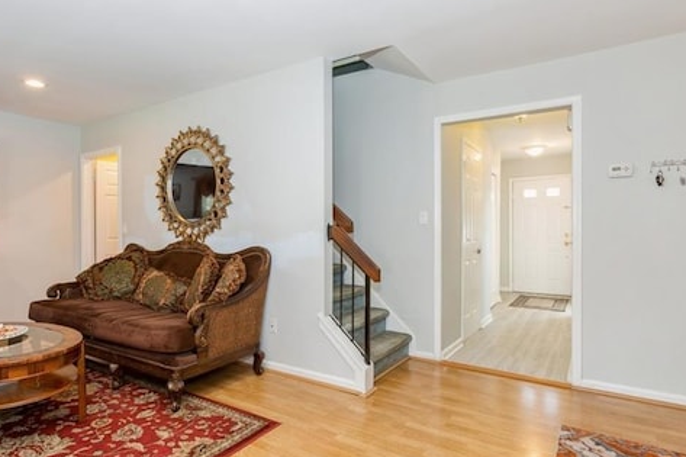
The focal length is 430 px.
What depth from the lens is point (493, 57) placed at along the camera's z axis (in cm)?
326

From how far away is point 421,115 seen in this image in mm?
3886

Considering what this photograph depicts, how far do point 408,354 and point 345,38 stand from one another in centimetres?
266

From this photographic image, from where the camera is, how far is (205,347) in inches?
110

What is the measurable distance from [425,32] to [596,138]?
1457 mm

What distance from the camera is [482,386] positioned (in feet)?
10.6

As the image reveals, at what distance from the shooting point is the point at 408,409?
2.77m

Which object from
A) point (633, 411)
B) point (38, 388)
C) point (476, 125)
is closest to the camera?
point (38, 388)

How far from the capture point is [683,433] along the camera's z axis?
258cm

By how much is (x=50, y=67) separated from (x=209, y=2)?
1.79 metres

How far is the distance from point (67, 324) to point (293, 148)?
2300 millimetres

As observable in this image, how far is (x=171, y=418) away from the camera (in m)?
2.49

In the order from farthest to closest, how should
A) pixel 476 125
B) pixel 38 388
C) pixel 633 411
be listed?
pixel 476 125 → pixel 633 411 → pixel 38 388

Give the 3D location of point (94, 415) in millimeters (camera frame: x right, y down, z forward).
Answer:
(-1529, 1150, 2484)

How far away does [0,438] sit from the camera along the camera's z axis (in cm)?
213

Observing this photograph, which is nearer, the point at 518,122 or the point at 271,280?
the point at 271,280

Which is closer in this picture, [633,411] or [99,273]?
[633,411]

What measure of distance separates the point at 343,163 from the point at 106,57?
2221 mm

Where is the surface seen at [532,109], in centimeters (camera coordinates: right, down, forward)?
(142, -90, 343)

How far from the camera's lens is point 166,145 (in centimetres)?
419

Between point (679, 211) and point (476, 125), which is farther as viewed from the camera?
point (476, 125)

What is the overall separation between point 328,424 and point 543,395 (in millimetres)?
1571

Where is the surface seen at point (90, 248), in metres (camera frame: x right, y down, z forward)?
(-3.15, 0.25, 5.07)
